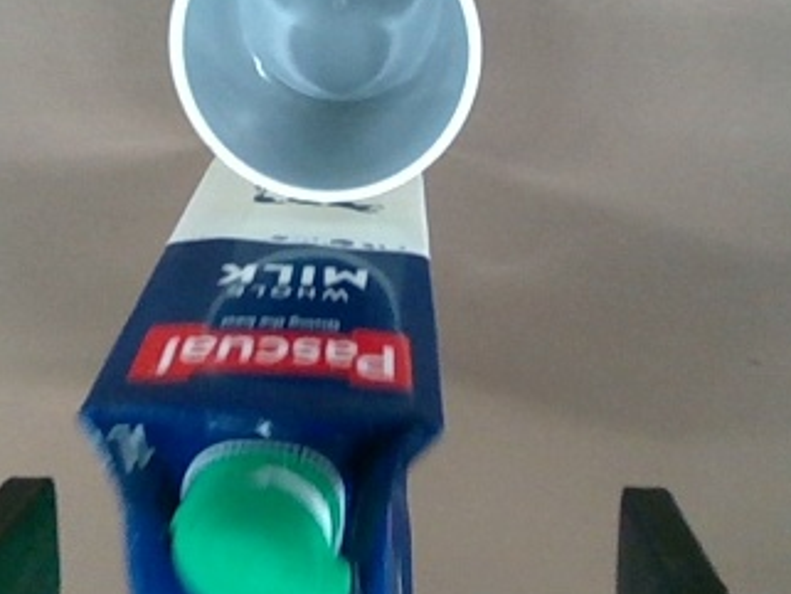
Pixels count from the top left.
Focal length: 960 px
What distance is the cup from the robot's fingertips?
21.3 cm
